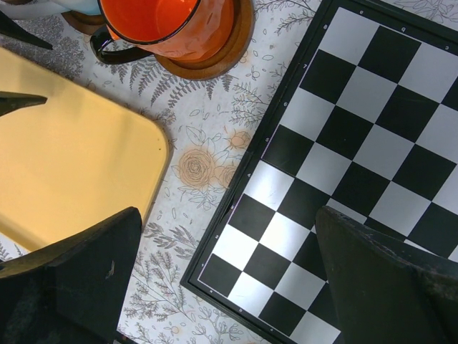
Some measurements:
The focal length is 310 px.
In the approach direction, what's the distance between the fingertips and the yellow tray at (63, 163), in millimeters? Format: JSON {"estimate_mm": 169}
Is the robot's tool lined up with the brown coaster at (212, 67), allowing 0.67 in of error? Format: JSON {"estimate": false}
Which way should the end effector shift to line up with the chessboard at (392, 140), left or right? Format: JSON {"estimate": "right"}
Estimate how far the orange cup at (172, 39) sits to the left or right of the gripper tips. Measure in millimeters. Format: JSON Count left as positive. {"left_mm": 40}
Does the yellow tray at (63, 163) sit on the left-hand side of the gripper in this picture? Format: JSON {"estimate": true}
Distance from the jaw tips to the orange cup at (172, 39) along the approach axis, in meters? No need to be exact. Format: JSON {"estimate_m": 0.13}
